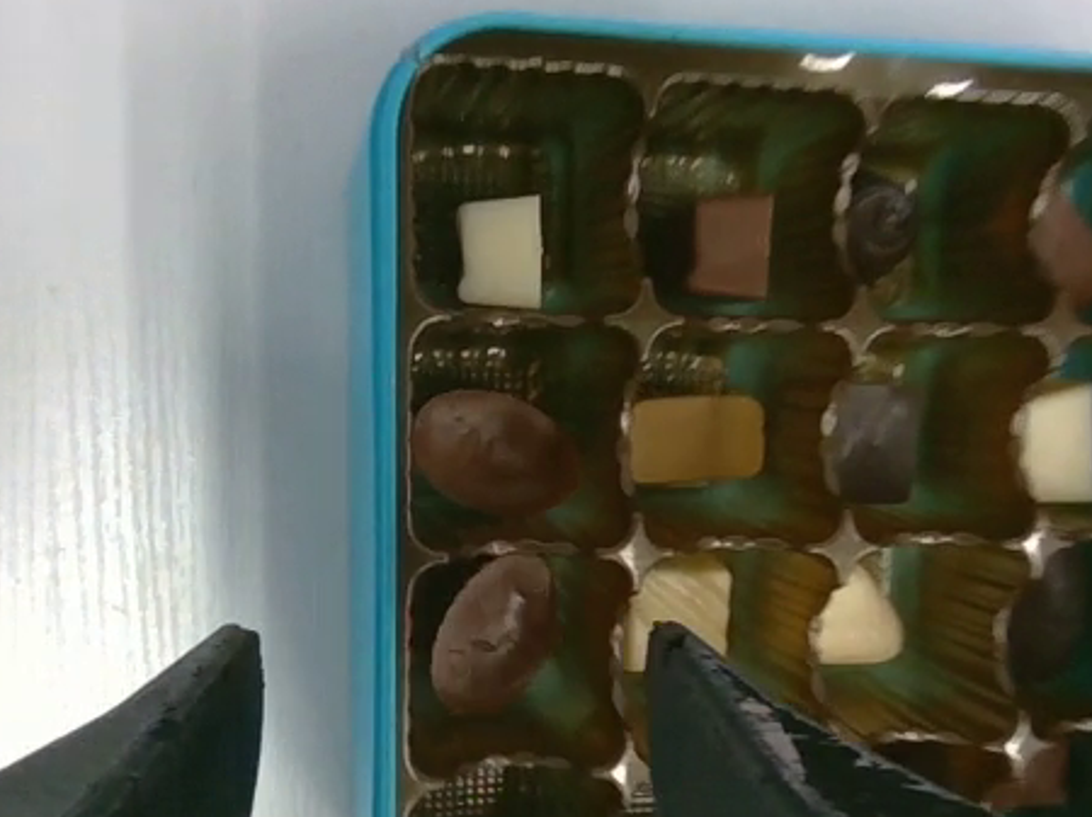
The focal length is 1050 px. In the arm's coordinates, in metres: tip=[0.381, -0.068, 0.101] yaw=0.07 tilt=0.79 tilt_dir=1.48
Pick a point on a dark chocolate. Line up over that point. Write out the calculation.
Dark chocolate: at (496, 454)
Going straight down, the gripper lands at: (413, 584)
Error right in the picture ≈ 0.019 m
Error up in the picture ≈ 0.023 m
Picture right, in the arm's axes = (cos(yaw), sin(yaw)) = (cos(0.07), sin(0.07)) = (0.998, 0.070)
Picture up, in the arm's axes = (-sin(yaw), cos(yaw)) = (-0.070, 0.998)
Move = error right · picture right + error up · picture up = 0.019 · (0.998, 0.070) + 0.023 · (-0.070, 0.998) = (0.017, 0.024) m
New position = tip + move = (0.381, -0.068) + (0.017, 0.024) = (0.398, -0.044) m
Distance to move = √(0.017² + 0.024²) = 0.029 m
Lined up before the move (within 0.02 m)? 0.029 ≥ 0.02, so no
